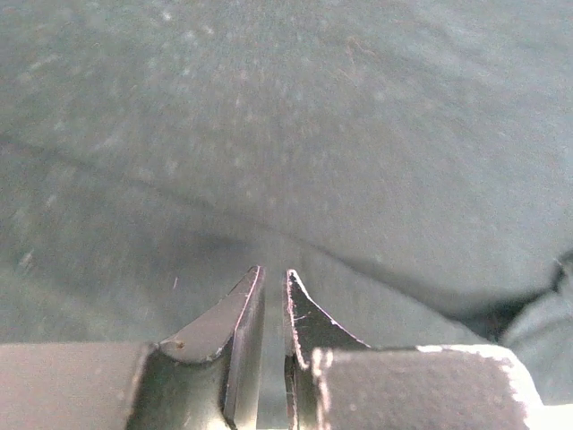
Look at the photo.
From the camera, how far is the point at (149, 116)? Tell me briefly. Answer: The point at (149, 116) sits 0.143 m from the camera.
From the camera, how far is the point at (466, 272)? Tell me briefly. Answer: The point at (466, 272) sits 0.237 m from the camera.
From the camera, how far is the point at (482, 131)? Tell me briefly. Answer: The point at (482, 131) sits 0.202 m from the camera.
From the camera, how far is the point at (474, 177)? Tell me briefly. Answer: The point at (474, 177) sits 0.211 m from the camera.
